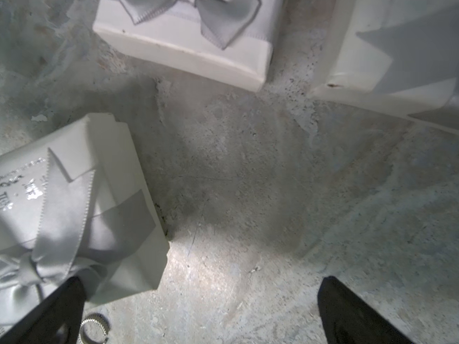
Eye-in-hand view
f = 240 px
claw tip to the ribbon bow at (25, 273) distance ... 7.1 cm.
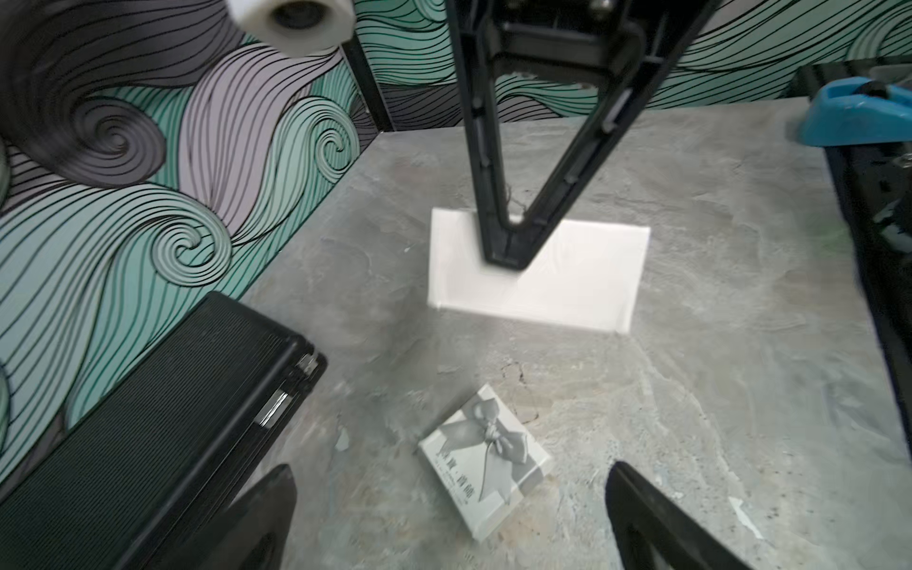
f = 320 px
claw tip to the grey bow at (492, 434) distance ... 15.8 cm.
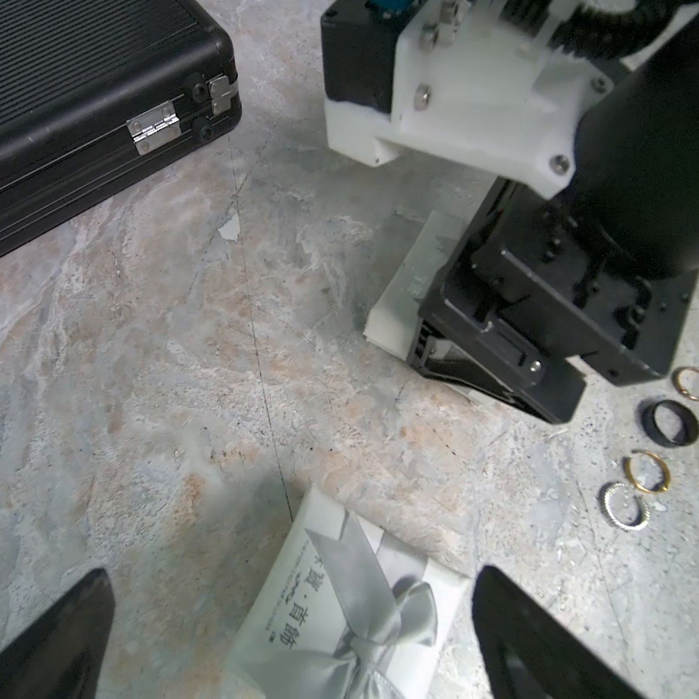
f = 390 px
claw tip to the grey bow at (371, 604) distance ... 7.3 cm.
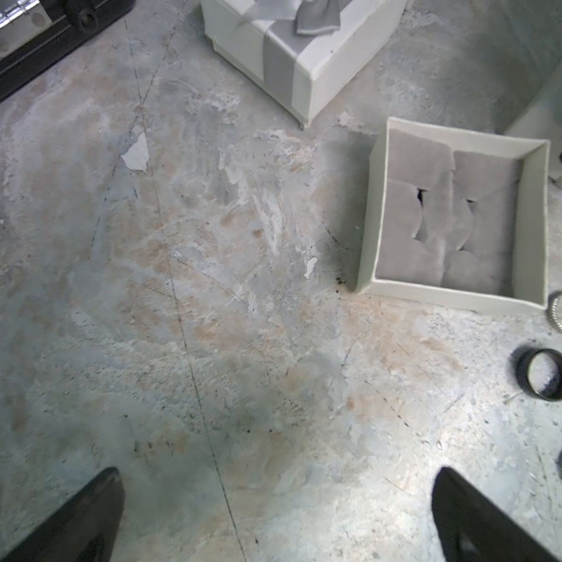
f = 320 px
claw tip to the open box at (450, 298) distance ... 10.6 cm.
